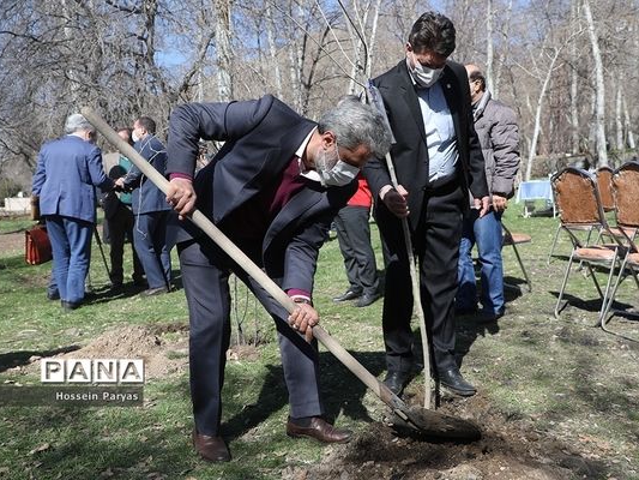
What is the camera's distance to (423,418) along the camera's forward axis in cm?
316

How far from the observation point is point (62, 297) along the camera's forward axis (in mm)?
6995

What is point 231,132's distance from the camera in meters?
3.17

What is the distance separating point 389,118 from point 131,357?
2516 mm

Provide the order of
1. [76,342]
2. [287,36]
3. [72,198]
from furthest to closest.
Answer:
[287,36] > [72,198] > [76,342]

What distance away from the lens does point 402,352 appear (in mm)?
4026

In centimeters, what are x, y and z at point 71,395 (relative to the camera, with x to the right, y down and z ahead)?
(-151, 95, 424)

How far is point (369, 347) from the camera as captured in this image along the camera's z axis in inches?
196

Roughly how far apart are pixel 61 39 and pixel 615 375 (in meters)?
13.9

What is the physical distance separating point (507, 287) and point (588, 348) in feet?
6.85

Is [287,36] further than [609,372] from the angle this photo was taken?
Yes

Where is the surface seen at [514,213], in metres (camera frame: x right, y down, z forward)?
(4.75, -0.65, 16.67)

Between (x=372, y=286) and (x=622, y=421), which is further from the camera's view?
(x=372, y=286)

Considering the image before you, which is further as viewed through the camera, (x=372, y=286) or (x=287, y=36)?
(x=287, y=36)

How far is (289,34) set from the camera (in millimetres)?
15636

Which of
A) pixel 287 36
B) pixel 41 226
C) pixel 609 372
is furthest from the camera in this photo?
pixel 287 36

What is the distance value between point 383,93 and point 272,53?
11.4 meters

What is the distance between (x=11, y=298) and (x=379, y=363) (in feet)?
17.5

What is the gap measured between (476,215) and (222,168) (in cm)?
295

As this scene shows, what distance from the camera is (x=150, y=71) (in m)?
13.7

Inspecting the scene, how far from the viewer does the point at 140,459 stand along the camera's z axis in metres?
3.32

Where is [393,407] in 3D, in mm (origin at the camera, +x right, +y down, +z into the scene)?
(345, 776, 3198)

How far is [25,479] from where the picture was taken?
315cm
